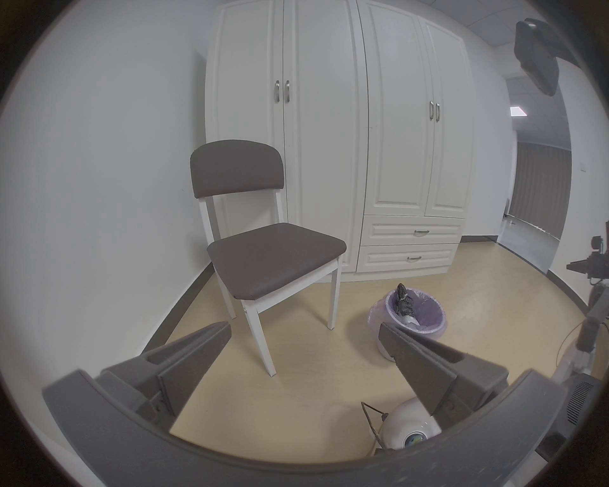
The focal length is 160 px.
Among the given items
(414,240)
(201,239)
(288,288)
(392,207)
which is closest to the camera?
(288,288)

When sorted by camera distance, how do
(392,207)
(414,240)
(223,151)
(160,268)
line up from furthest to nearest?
1. (414,240)
2. (392,207)
3. (160,268)
4. (223,151)

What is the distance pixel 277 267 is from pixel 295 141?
59.7cm

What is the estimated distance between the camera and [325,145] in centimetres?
69.1

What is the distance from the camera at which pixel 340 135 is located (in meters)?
0.671

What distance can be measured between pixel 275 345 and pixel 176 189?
0.943 metres

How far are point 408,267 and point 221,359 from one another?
3.861ft

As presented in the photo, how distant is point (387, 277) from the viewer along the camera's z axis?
1023mm

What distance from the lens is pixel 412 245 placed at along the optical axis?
3.005 ft

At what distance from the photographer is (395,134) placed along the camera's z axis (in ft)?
2.156

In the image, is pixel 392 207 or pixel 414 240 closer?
pixel 392 207

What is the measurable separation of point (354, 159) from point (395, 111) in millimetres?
344

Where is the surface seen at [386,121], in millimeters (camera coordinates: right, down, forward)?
(401, -596, 632)

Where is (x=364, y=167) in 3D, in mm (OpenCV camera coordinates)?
(297, -375, 733)

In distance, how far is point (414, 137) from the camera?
65.6cm

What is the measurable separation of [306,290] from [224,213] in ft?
2.117

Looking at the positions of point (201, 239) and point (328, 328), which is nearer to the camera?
point (328, 328)

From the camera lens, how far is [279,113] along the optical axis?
62.4cm

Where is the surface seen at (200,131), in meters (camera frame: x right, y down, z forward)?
(-0.708, -0.774, 0.871)

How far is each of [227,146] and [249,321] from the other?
0.590m

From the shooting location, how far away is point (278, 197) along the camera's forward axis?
0.744 metres

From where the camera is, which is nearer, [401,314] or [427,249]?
[401,314]

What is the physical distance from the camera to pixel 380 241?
35.51 inches
